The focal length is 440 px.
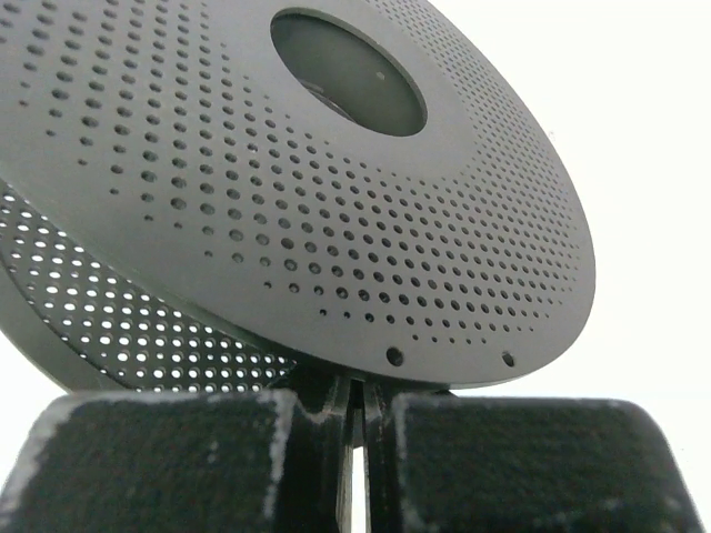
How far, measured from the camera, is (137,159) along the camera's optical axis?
0.086 meters

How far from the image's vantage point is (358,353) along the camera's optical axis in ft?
0.295

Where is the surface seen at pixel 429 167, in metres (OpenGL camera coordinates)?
(0.022, 0.033, -0.139)

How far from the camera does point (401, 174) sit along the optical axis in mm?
129

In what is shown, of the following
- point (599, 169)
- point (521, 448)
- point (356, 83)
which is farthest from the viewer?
point (599, 169)

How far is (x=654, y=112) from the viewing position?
0.438 m

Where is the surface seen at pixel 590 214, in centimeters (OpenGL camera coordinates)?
(26.6, 6.3, -50.0)

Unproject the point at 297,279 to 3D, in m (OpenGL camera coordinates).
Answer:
(-0.013, -0.002, -0.092)

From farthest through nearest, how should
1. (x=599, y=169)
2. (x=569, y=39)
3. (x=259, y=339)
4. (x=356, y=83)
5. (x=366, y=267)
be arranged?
1. (x=599, y=169)
2. (x=569, y=39)
3. (x=356, y=83)
4. (x=366, y=267)
5. (x=259, y=339)

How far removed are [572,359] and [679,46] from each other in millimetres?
303

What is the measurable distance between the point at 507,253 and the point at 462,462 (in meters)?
0.117

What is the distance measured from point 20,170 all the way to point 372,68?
127mm

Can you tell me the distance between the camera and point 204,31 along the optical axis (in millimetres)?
117

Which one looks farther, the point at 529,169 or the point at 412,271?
the point at 529,169

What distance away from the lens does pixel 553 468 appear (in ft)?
0.102

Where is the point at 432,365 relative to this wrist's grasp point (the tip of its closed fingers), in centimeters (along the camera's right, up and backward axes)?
(1.8, -0.5, 5.1)

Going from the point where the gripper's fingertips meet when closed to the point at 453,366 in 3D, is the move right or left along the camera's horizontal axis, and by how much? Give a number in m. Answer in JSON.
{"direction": "right", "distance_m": 0.023}

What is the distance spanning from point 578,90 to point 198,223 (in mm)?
495

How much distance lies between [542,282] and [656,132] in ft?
1.388

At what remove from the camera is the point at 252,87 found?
11.5 cm

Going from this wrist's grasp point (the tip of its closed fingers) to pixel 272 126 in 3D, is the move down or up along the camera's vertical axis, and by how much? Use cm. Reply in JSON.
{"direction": "up", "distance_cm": 5.4}

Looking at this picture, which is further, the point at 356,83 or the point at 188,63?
the point at 356,83

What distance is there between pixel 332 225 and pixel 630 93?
1.539 feet

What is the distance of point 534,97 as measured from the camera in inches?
19.19

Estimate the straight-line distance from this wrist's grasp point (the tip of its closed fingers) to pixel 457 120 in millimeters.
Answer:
84

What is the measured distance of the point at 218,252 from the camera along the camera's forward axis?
0.280 ft

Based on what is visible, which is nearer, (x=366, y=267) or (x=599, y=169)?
(x=366, y=267)
